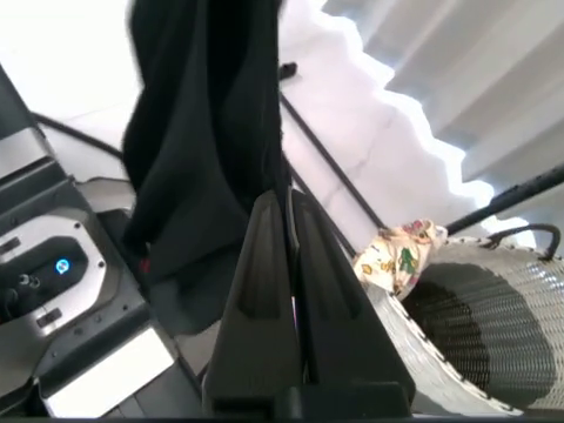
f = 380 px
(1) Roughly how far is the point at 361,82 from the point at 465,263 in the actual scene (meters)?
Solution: approx 0.817 m
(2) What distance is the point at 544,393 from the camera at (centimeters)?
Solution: Around 83.7 cm.
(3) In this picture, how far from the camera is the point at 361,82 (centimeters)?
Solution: Looks like 142.4 cm.
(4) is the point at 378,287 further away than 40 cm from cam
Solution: Yes.
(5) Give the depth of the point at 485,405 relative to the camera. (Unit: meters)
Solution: Roughly 0.621 m from the viewpoint.
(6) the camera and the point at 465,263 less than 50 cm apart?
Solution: No.
